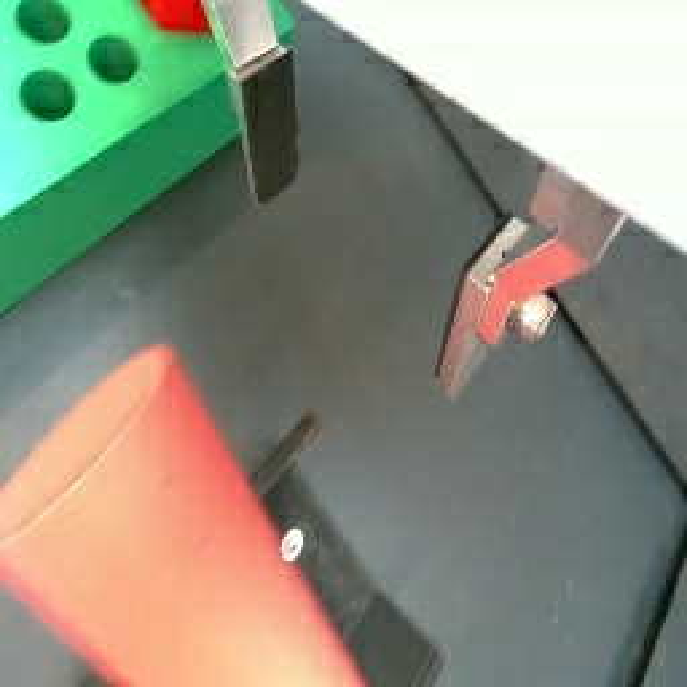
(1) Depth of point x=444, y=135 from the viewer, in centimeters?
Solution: 31.7
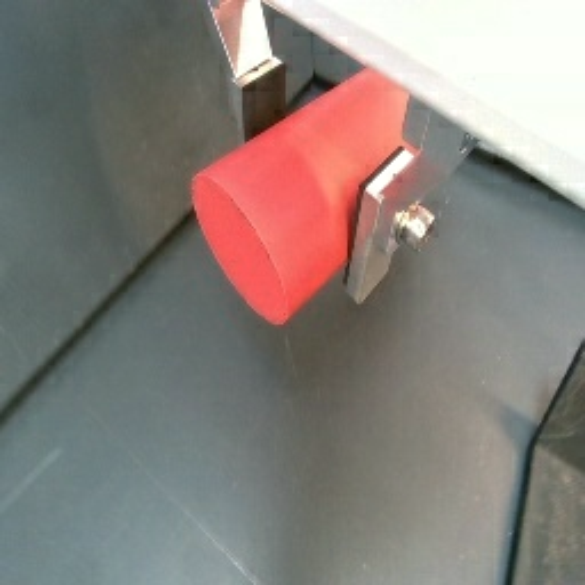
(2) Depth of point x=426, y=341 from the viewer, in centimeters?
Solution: 19.1
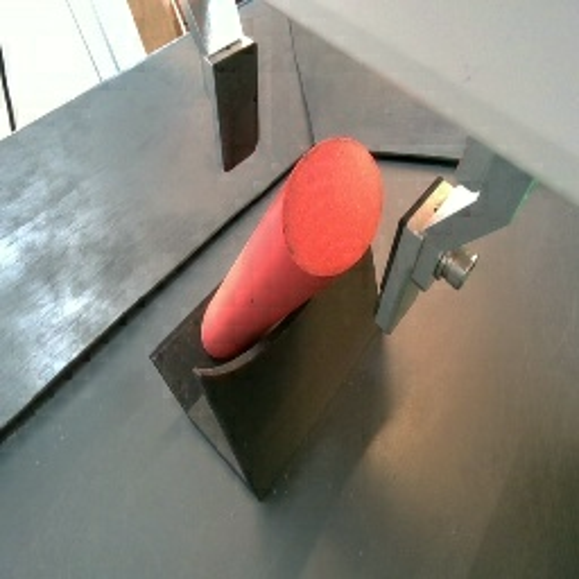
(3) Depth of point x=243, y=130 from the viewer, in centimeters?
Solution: 15.1
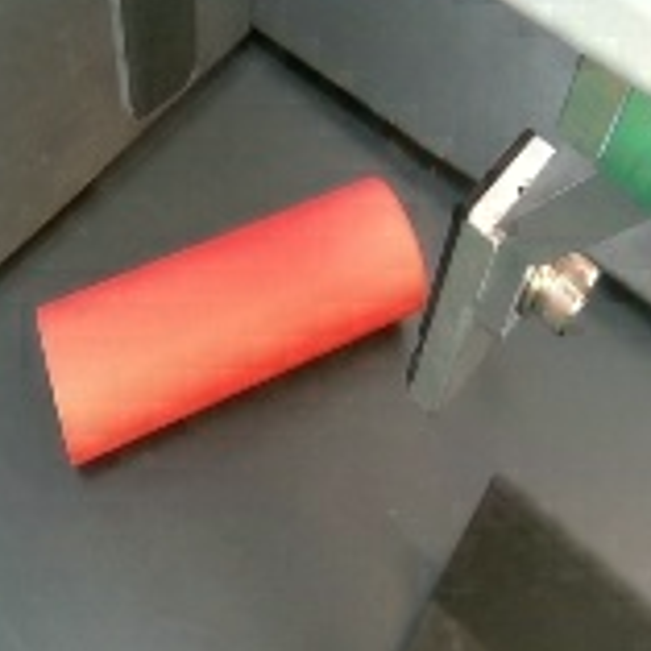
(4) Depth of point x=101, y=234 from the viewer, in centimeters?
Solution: 29.8
